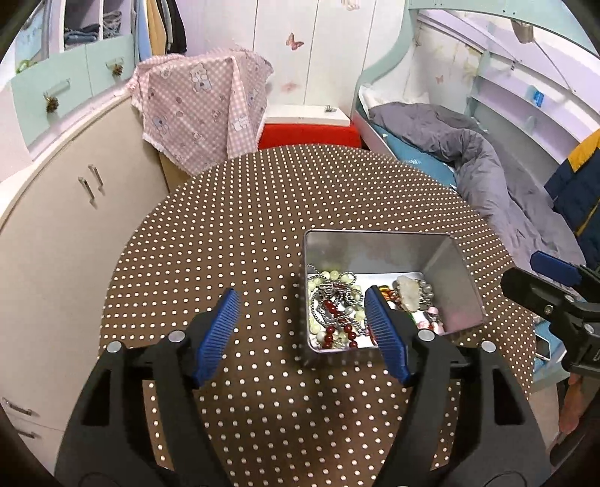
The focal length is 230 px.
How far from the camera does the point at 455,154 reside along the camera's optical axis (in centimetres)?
97.2

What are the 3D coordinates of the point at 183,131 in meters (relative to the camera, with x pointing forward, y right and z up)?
(0.866, -0.524, 0.449)

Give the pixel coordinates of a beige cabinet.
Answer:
(75, 224)

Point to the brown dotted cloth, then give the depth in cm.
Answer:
(243, 224), 26.4 cm

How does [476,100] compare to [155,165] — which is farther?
[476,100]

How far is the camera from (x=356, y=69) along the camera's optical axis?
1331 millimetres

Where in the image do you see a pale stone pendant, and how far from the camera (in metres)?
(409, 292), 0.214 metres

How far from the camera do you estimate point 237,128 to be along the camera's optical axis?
84.8 cm

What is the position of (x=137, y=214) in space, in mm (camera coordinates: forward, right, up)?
(827, -711, 76)

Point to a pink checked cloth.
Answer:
(202, 104)

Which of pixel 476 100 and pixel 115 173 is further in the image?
pixel 476 100

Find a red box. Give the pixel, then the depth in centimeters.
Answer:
(308, 137), 137.1 centimeters

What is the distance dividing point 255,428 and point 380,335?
13.2 cm

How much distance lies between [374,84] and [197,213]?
1.71 metres

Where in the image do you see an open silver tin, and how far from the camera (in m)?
(374,255), 0.209 m

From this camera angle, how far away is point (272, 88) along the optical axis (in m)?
1.40

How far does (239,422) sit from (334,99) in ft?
5.94

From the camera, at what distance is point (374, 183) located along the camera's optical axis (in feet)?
1.13

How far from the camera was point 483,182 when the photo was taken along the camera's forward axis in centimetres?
67.8

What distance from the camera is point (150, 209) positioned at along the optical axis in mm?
950

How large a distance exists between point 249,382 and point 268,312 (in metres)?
0.07

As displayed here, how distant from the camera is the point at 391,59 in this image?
4.083ft

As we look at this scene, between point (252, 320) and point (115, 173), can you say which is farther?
point (115, 173)
